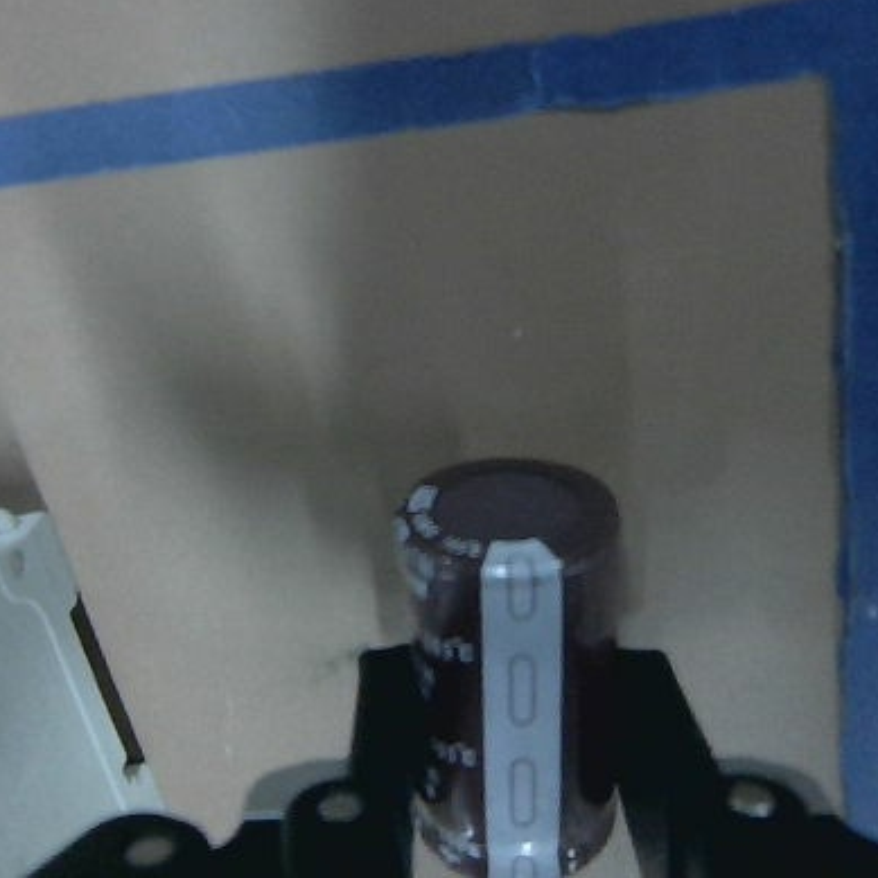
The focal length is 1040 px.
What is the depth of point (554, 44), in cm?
13.9
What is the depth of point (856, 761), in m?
0.176
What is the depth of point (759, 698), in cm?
17.3
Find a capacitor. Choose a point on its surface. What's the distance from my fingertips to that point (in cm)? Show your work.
Where the fingertips would meet: at (511, 715), depth ≈ 16.0 cm
Capacitor: at (506, 540), depth ≈ 13.6 cm
Ahead = object depth - fingertip depth = 13.6 - 16.0 = -2.4 cm
Right of the fingertips ≈ -0.2 cm
Down from the fingertips ≈ -3.2 cm
Straight-line distance = √(ahead² + right² + down²) = √((-2.4)² + (-0.2)² + (-3.2)²) = 4.0 cm
